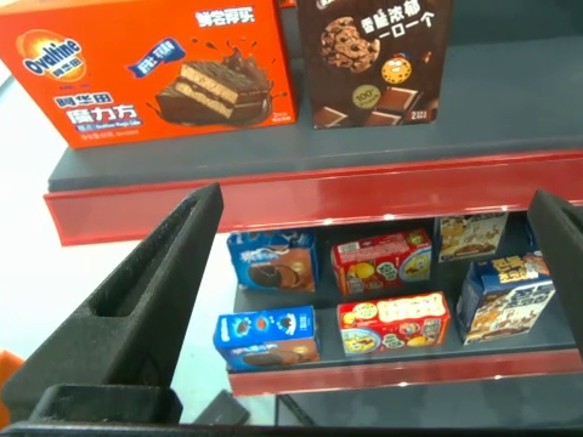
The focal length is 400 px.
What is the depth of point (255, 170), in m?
0.18
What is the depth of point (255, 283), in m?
0.47
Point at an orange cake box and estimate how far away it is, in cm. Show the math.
Location: (140, 71)
Edges: (12, 74), (288, 74)
Apparent span = 288 − 12 = 276 px
Actual span ≈ 11.6 cm
Distance = focal length × actual span ÷ apparent span = 400 × 11.6 ÷ 276 = 16.8 cm
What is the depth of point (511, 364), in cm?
41.8
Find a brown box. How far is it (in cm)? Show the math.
Location: (374, 40)
Edges: (306, 64), (443, 64)
Apparent span = 443 − 306 = 137 px
Actual span ≈ 5.8 cm
Distance = focal length × actual span ÷ apparent span = 400 × 5.8 ÷ 137 = 16.9 cm
